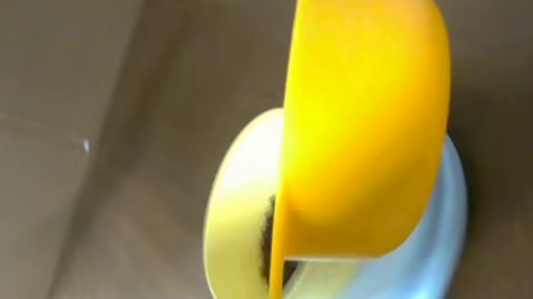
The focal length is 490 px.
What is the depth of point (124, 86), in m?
0.910
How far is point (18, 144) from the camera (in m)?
0.927
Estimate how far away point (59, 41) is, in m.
0.918
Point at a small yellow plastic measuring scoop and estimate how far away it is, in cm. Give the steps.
Position in the image: (369, 73)
Opposite edges: (282, 161), (435, 175)
Span in pixels = √((435 − 282)² + (175 − 161)²) = 154 px
Physical span ≈ 3.1 cm
Depth = focal length × physical span / span in pixels = 490 × 3.1 / 154 = 9.9 cm
